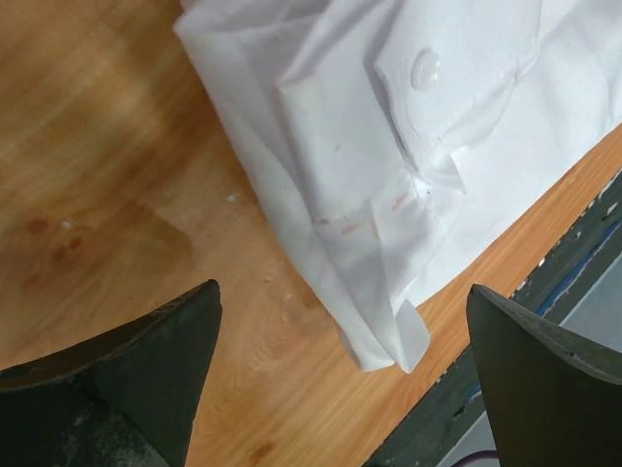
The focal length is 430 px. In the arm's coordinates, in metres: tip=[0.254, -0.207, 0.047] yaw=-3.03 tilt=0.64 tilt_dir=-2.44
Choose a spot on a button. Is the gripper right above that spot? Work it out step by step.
Button: pixel (425, 67)
Going straight down, the gripper lands at: (333, 282)
Error right in the image ≈ 0.027 m
Error up in the image ≈ 0.072 m
Image right, in the arm's axes = (cos(yaw), sin(yaw)) = (cos(-3.03), sin(-3.03)) = (-0.994, -0.111)
Image up, in the arm's axes = (-sin(yaw), cos(yaw)) = (0.111, -0.994)
Move = error right * image right + error up * image up = 0.027 * (-0.994, -0.111) + 0.072 * (0.111, -0.994) = (-0.019, -0.075) m
Goal = tip + move = (0.254, -0.207) + (-0.019, -0.075) = (0.235, -0.282) m
Distance to move = sqrt((-0.019)^2 + (-0.075)^2) = 0.077 m
Lined up (within 0.02 m)? 0.077 >= 0.02, so no
